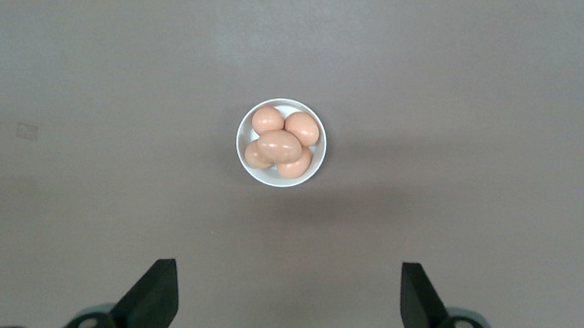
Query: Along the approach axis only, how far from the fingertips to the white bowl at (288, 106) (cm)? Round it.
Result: ~38 cm
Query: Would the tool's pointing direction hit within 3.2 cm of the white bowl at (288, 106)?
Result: no
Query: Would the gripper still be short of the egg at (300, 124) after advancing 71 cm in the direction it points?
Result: no
